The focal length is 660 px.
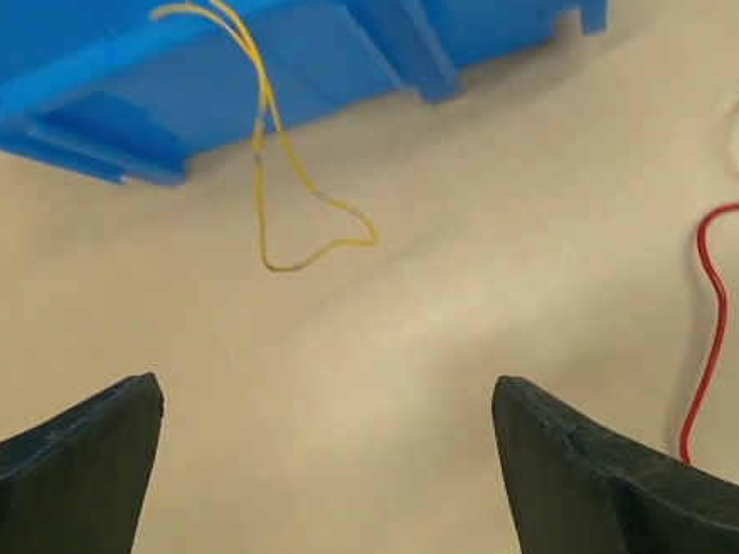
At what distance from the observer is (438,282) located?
281mm

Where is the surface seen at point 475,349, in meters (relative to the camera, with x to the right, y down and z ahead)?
(0.044, 0.030, 0.273)

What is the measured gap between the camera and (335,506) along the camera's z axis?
287 millimetres

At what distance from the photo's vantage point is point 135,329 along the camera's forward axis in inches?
12.89

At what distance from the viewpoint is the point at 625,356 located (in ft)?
0.837

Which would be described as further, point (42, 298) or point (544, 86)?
point (42, 298)

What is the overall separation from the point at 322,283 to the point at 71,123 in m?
0.120

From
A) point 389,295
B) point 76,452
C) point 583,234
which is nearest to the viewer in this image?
point 76,452

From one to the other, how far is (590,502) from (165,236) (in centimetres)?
27.3

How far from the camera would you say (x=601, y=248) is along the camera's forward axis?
0.857 ft

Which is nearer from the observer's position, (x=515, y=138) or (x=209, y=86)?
(x=209, y=86)

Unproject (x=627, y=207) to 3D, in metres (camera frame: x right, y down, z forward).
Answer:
(0.100, -0.027, 0.259)

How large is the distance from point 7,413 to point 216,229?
0.530 ft

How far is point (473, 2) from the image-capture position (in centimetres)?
22.0

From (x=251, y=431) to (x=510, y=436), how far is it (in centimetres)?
19.1

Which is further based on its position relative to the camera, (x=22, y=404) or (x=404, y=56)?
(x=22, y=404)

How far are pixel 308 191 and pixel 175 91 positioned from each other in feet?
0.263

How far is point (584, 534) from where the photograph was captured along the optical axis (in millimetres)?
94

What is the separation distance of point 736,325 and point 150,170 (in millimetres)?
249

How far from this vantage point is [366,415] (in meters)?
0.286

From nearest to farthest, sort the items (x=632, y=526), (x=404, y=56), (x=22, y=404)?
1. (x=632, y=526)
2. (x=404, y=56)
3. (x=22, y=404)

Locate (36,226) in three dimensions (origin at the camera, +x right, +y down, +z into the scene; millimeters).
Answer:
(-181, -27, 352)

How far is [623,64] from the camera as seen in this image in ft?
0.867
